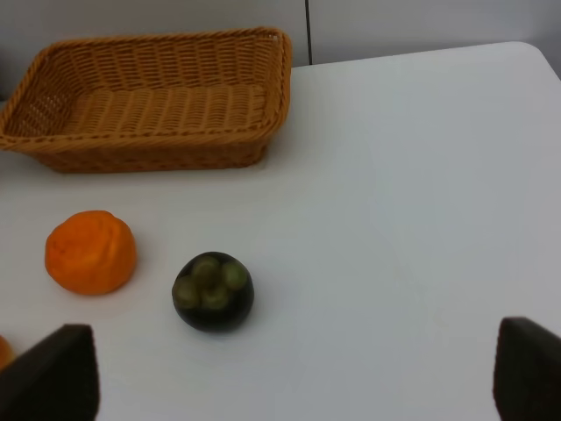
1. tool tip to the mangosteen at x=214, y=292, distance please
272 mm
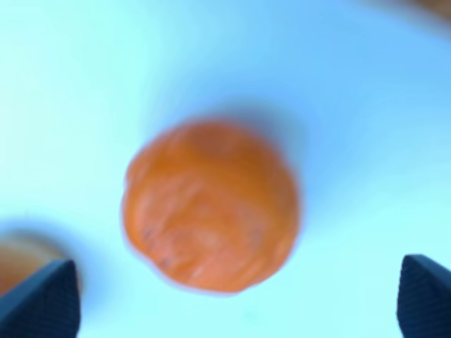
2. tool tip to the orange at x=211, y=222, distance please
60 mm
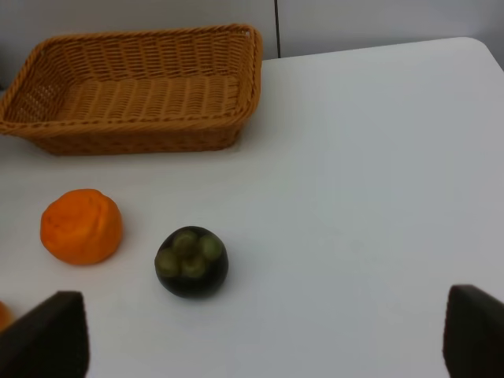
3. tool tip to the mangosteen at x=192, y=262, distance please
272 mm
